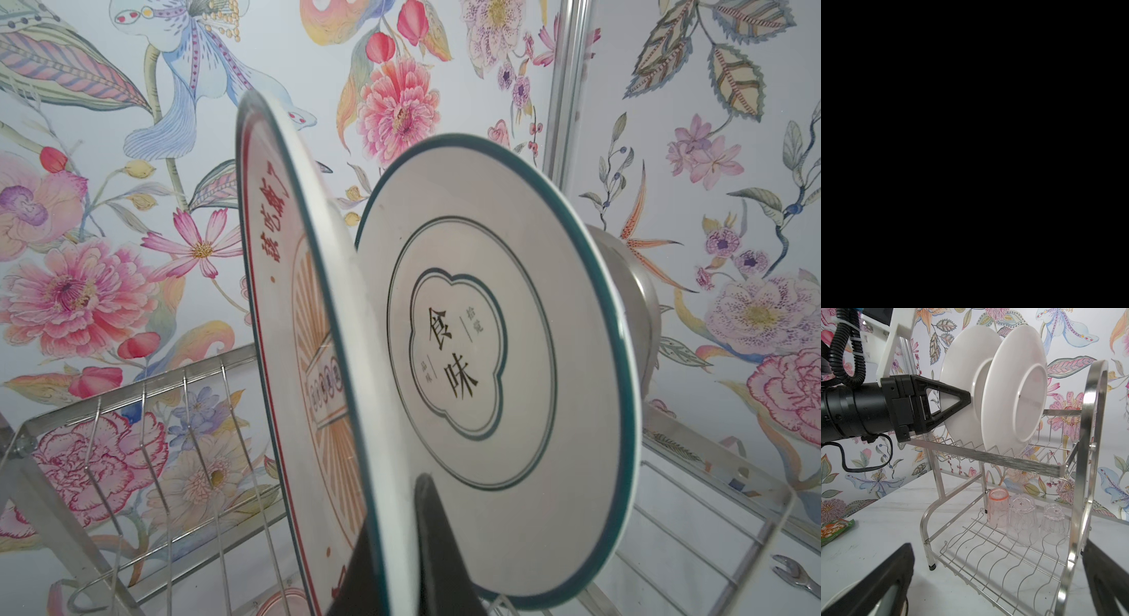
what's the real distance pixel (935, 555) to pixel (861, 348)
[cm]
~41 cm

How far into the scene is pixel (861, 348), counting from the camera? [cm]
~21 cm

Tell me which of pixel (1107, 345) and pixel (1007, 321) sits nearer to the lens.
pixel (1107, 345)

